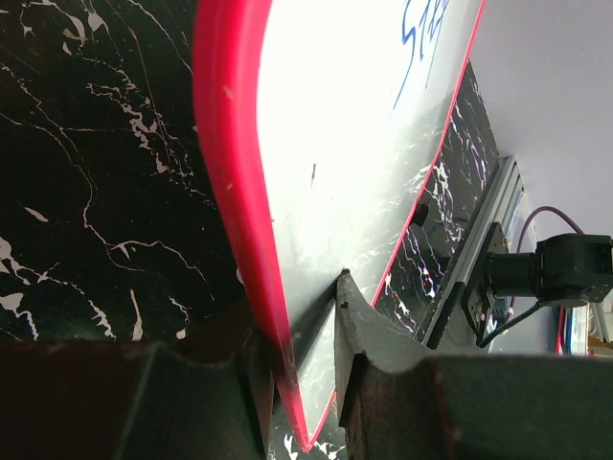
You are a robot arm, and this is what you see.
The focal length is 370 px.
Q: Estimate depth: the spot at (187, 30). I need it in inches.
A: ~9.5 in
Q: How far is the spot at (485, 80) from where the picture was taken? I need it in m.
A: ~0.679 m
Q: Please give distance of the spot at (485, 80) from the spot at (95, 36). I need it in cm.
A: ~67.4 cm
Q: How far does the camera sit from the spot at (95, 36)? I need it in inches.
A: ~7.8 in
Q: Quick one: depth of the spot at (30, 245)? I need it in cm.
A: ~16.7 cm
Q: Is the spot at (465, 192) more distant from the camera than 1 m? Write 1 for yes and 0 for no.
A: 0
